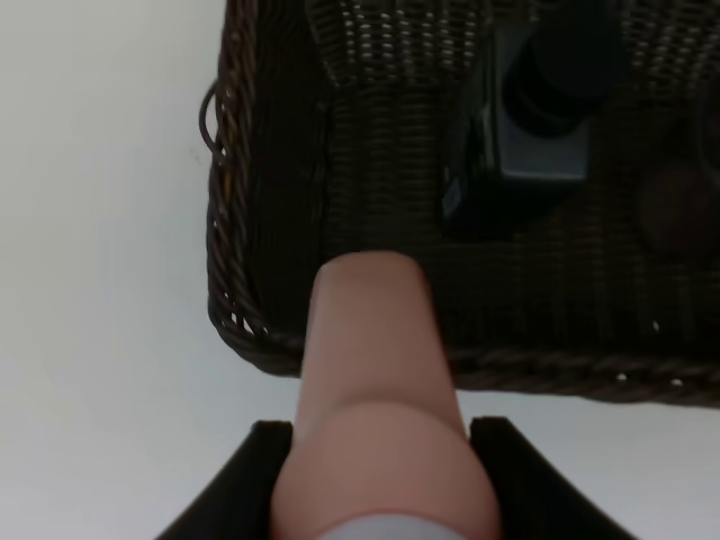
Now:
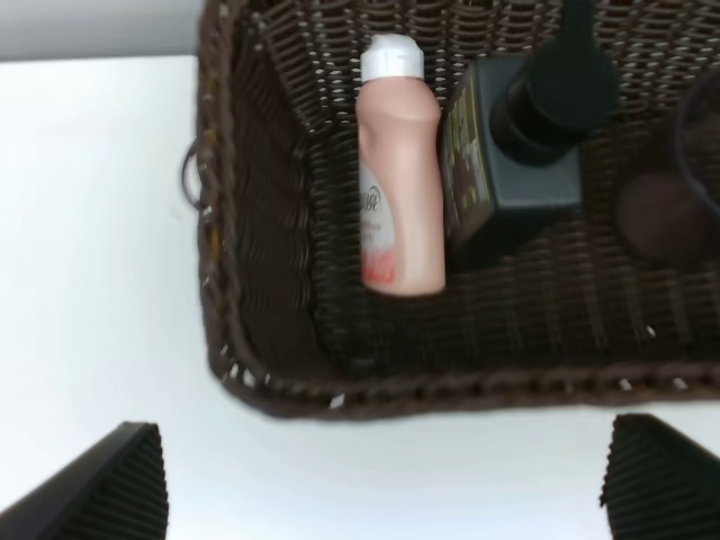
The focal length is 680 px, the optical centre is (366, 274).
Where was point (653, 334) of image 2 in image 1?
[657, 330]
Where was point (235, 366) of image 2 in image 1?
[233, 315]
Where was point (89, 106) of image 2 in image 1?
[114, 34]
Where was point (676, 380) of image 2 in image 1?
[674, 381]
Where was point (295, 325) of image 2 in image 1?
[299, 279]
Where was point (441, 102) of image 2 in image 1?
[467, 68]
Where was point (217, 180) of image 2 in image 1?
[235, 123]
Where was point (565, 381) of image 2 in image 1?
[561, 369]
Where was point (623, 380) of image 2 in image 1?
[621, 375]
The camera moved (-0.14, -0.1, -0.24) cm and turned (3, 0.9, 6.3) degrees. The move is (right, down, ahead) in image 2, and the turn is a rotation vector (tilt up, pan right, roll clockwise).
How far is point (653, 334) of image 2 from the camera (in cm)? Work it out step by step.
Same point in image 1: (657, 330)
Lens distortion: small
Without the rotation = (657, 330) rotated by (-3, -0.9, -6.3) degrees = (652, 334)
Shift in x = 652 - 653 = -1 px, too small to triangulate
Estimated depth ~ 33.5 cm
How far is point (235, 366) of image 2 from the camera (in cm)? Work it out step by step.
Same point in image 1: (233, 315)
Lens distortion: small
Without the rotation = (233, 315) rotated by (-3, -0.9, -6.3) degrees = (229, 366)
Shift in x = 229 - 235 = -6 px, too small to triangulate
Estimated depth ~ 24.3 cm
